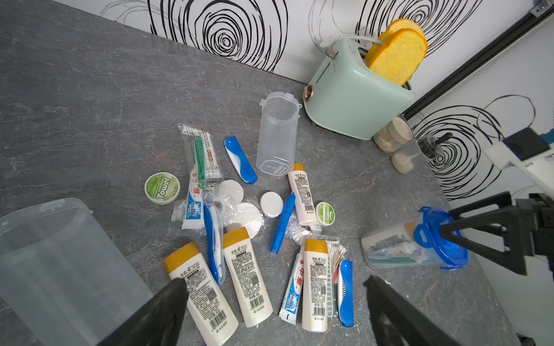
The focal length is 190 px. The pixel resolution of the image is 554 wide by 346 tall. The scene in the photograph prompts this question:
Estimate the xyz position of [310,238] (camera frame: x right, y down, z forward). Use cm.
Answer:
(6.1, 10.4, 34.0)

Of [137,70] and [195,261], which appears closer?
[195,261]

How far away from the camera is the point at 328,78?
0.43 m

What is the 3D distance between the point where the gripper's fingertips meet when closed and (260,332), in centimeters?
23.2

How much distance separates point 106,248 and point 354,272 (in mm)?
398

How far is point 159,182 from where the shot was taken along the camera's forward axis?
28.8cm

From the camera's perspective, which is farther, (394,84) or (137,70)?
(394,84)

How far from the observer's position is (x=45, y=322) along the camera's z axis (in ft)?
0.63

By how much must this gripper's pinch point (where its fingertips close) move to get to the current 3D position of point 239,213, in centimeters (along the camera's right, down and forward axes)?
(-5.9, 0.9, 22.1)

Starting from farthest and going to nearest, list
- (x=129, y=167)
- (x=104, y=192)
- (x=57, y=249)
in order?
(x=129, y=167) → (x=104, y=192) → (x=57, y=249)

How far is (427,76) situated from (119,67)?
35.18 inches

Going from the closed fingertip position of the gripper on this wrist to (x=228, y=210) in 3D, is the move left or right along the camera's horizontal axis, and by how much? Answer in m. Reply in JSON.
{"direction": "left", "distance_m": 0.073}

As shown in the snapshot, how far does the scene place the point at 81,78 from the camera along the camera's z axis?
31.4 cm

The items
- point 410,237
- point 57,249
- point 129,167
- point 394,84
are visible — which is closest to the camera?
point 57,249

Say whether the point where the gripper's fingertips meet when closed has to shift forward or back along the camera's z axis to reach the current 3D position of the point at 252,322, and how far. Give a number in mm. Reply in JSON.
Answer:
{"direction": "forward", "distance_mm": 156}

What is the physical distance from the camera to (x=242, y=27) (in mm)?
471

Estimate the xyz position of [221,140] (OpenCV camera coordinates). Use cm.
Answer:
(-10.4, -6.4, 37.7)

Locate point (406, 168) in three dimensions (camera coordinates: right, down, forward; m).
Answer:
(0.397, -0.020, 0.584)

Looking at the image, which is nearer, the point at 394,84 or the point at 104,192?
the point at 104,192

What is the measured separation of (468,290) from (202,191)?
682mm

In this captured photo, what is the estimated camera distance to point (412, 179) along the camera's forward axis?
0.61 m

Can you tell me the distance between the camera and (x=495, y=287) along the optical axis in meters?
0.56

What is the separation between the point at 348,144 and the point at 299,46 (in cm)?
28.8

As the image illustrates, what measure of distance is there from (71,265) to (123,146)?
159 millimetres

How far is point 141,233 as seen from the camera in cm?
26.0

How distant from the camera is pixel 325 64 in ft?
1.46

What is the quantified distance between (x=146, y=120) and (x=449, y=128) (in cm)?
93.5
